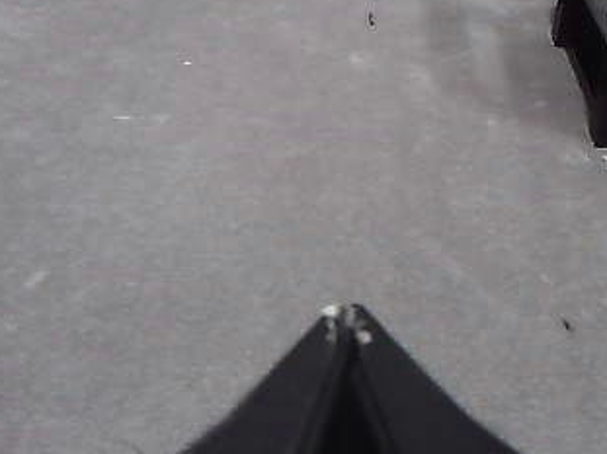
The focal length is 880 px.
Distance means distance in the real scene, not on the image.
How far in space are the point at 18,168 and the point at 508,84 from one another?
234 mm

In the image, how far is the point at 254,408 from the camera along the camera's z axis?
3.96 inches

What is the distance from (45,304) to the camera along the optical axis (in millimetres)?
311

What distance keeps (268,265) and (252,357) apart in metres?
0.045

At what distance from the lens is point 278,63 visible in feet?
1.496

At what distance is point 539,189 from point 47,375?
0.669 feet

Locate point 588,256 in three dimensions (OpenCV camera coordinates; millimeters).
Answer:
(107, 11, 331)

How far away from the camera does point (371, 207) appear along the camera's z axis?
0.355 m

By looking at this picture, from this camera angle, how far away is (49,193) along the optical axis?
0.363m

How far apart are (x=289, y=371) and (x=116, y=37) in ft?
1.317

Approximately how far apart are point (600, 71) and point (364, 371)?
32.7 centimetres

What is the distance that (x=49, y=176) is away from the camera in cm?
37.3

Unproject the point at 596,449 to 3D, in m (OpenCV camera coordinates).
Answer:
(0.086, 0.065, 0.262)

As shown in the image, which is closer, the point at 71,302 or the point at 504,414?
the point at 504,414

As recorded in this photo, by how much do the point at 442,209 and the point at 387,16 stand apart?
0.192 m

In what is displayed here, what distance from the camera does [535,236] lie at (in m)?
0.340

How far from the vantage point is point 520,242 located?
0.337 meters

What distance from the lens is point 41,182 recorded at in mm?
369

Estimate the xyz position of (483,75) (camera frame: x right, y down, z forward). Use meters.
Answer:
(0.092, -0.078, 0.447)

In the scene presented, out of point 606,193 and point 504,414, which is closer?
point 504,414

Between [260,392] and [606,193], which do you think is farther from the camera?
[606,193]

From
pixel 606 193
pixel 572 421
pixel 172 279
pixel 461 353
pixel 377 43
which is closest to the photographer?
pixel 572 421

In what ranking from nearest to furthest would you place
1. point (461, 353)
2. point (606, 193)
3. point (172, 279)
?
1. point (461, 353)
2. point (172, 279)
3. point (606, 193)
